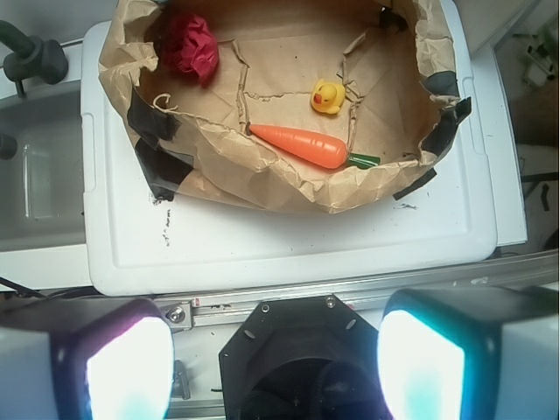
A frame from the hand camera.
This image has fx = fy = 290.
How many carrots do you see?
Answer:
One
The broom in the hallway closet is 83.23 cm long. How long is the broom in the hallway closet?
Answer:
83.23 cm
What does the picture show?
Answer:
It shows a toy carrot, a small yellow duck and a crumpled red object in an open brown paper bag on a white plastic surface, with part of a gripper at the bottom.
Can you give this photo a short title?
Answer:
Toys in a paper bag
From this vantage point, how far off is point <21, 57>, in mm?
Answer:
Around 273 millimetres
